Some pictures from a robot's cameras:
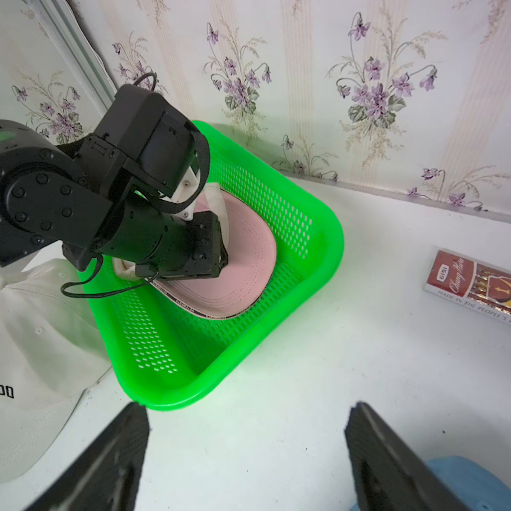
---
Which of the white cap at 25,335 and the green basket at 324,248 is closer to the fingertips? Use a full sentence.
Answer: The jaws are nearer to one of the green basket at 324,248 and the white cap at 25,335, namely the green basket.
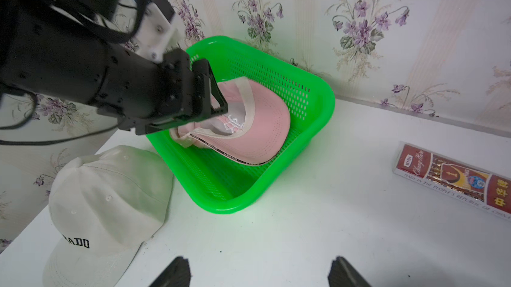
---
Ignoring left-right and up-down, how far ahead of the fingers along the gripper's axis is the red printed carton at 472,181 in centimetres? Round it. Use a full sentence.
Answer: The fingertips would draw even with the red printed carton at 472,181 after a forward move of 18cm.
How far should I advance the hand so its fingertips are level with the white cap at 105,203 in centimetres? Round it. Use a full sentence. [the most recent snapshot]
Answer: The remaining forward travel before the fingers are even with the white cap at 105,203 is 18cm.
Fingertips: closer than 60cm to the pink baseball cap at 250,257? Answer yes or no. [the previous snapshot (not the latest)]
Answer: yes
